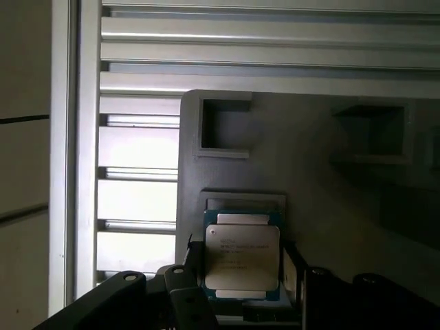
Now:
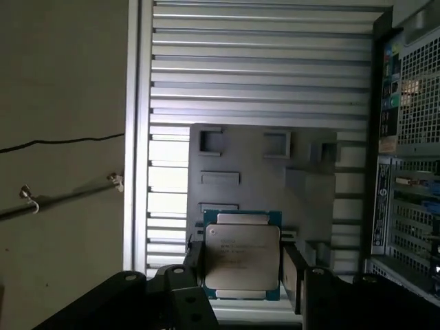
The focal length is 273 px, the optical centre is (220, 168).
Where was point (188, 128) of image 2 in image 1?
[177, 101]
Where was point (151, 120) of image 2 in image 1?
[103, 86]
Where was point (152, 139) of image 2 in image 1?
[105, 123]
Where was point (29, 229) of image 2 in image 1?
out of view
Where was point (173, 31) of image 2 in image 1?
out of view
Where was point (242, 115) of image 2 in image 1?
[286, 74]
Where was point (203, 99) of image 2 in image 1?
[207, 43]
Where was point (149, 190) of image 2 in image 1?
[101, 226]
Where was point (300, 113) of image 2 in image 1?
[402, 71]
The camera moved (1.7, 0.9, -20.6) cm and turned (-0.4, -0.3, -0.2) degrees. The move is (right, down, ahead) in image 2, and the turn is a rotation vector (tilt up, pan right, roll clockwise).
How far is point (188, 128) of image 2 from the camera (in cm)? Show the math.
Same point in image 1: (177, 101)
Lens distortion: small
Without the rotation = (177, 101) rotated by (0.4, 0.3, 0.2) degrees = (179, 99)
Disparity in y = 99 − 128 = -29 px
Pixels from centre = 99 − 168 = -69 px
Depth = (focal length × move down − pixels from centre × move ahead) ÷ disparity = (273 × 0.9 − (-69) × (-20.6)) ÷ (-29) = (245.7 − 1421.4) ÷ (-29) = -1175.7 ÷ (-29) = 40.5 cm
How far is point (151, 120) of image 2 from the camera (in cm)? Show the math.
Same point in image 1: (103, 86)
Lens distortion: small
Without the rotation = (103, 86) rotated by (0.4, 0.3, 0.2) degrees = (105, 84)
Disparity in x = 105 − 151 = -46 px
Pixels from centre = 105 − 220 = -115 px
Depth = (focal length × move right − pixels from centre × move ahead) ÷ disparity = (273 × 1.7 − (-115) × (-20.6)) ÷ (-46) = (464.1 − 2369) ÷ (-46) = -1904.9 ÷ (-46) = 41.4 cm
